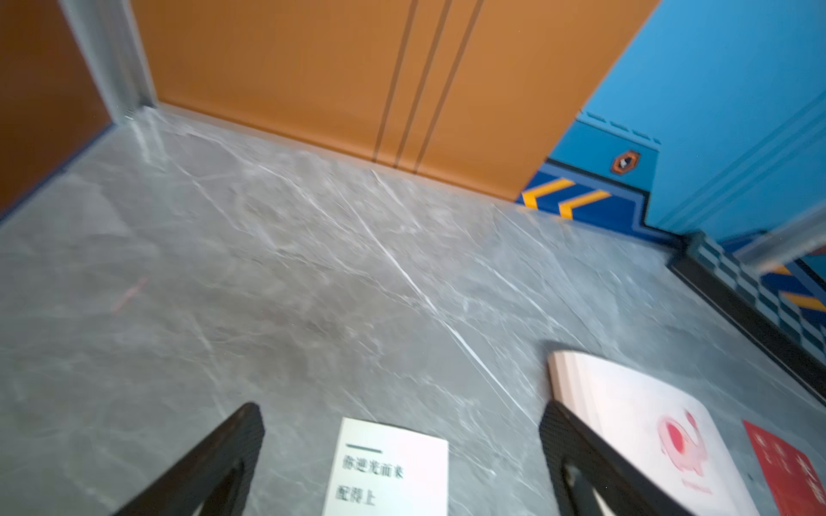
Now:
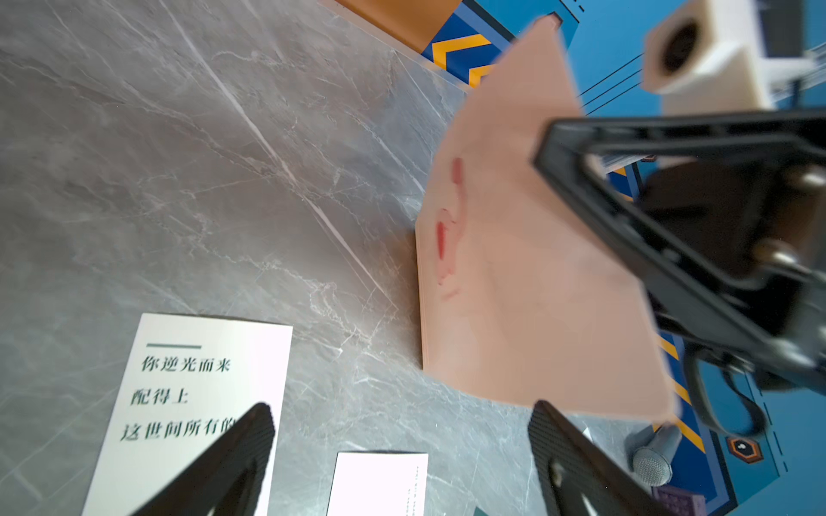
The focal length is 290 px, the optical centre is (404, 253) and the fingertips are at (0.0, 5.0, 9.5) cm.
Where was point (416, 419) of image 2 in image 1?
out of view
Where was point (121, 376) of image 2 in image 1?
[330, 471]
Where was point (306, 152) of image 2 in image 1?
[441, 287]
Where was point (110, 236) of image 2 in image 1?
[327, 357]
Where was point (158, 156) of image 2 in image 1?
[352, 300]
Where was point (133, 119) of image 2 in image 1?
[340, 279]
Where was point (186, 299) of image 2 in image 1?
[369, 408]
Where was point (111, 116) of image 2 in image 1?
[329, 279]
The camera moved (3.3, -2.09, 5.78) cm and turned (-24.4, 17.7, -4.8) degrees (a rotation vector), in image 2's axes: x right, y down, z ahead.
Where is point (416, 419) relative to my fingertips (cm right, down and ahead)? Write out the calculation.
Match in image 1: out of view, so can't triangulate
Estimated depth ≈ 27.5 cm
Right of the camera ≈ 1.2 cm
Down from the camera ≈ 14.8 cm
From the fingertips = (right, down, depth) - fingertips = (1.2, 14.8, 27.5) - (0.0, 5.0, 9.5) = (1.2, 9.8, 18.0) cm
Between the fingers? no
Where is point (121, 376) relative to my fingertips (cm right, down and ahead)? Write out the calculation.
Match in image 1: (330, 471)
Lens distortion: small
With the camera's turn undone = (330, 471) rotated by (24.4, -17.7, 4.8) degrees = (236, 323)
Shift in x = 236 - 121 = 115 px
Pixels from centre = 236 - 404 = -168 px
Depth = (focal length × move right - pixels from centre × move ahead) / shift = (290 × 3.3 - (-168) × 5.78) / 115 = (957 - (-971.04)) / 115 = 1928.04 / 115 = 16.8 cm
Right of the camera ≈ -16.4 cm
Down from the camera ≈ 6.7 cm
From the fingertips = (right, down, depth) - fingertips = (-16.4, 6.7, 16.8) - (0.0, 5.0, 9.5) = (-16.4, 1.7, 7.3) cm
Between the fingers? no
